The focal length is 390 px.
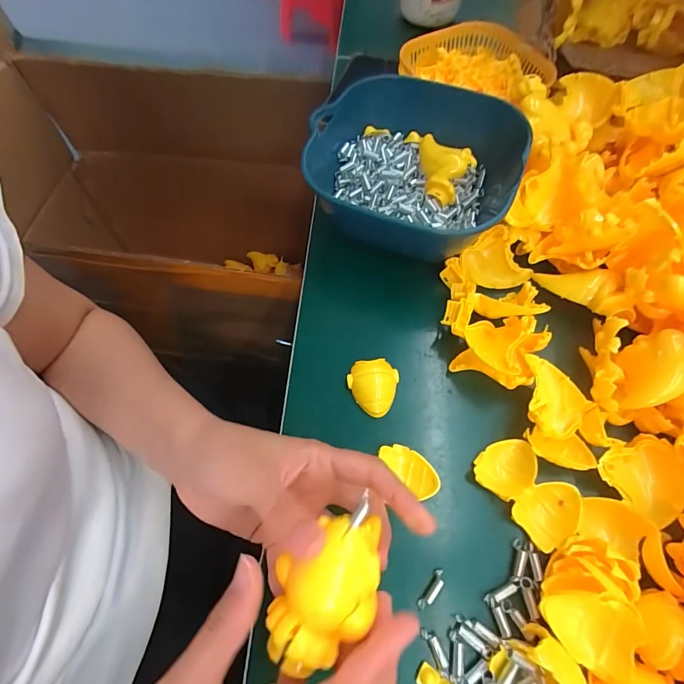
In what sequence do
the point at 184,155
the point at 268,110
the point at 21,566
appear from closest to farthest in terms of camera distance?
the point at 21,566
the point at 268,110
the point at 184,155

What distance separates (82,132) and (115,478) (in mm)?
686

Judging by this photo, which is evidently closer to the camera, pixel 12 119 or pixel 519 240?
pixel 519 240

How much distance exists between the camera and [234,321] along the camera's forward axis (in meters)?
0.48

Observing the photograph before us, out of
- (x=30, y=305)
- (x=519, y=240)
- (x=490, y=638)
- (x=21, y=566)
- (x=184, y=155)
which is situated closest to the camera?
(x=21, y=566)

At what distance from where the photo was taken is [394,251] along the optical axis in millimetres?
350

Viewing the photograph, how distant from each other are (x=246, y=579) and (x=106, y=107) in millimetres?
778

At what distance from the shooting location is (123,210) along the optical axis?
82.8 centimetres

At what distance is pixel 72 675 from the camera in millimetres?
258

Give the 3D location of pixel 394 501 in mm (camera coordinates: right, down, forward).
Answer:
(28, 85, 206)

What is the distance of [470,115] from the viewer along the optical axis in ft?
1.22

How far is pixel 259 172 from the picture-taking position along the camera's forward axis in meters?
0.76

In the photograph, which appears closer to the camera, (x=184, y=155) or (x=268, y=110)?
(x=268, y=110)

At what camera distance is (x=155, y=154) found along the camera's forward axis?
740 millimetres

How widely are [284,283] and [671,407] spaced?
13.32 inches

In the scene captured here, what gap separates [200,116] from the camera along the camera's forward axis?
654 mm

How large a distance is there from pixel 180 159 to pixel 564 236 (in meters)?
0.70

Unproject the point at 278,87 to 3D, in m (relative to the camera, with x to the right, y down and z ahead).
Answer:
(-0.093, -0.374, 0.570)

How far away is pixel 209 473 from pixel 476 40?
0.54m

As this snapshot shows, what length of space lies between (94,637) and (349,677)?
21.8 centimetres

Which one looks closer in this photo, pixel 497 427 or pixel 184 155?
pixel 497 427

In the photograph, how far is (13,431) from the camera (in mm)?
190

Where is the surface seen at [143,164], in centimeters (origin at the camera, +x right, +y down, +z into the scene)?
(-38.8, -34.7, 75.9)
